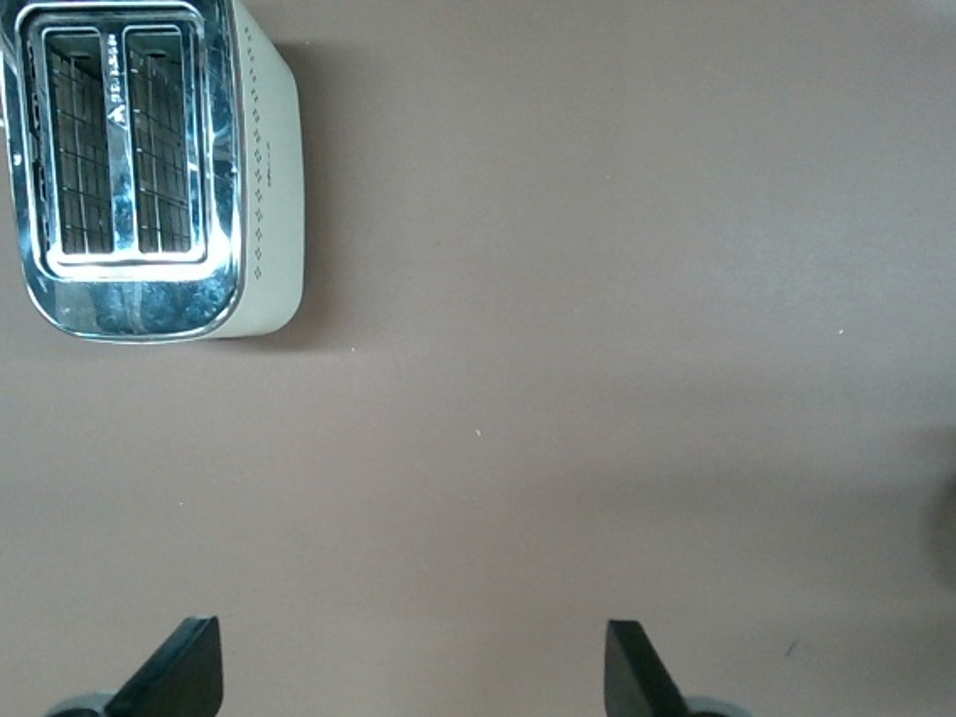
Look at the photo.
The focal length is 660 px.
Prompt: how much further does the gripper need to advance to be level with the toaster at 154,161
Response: ~0.302 metres.

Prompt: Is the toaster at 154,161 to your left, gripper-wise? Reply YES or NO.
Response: YES.

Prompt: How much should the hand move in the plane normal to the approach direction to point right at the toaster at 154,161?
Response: Left: 0.196 metres, up: 0.209 metres.

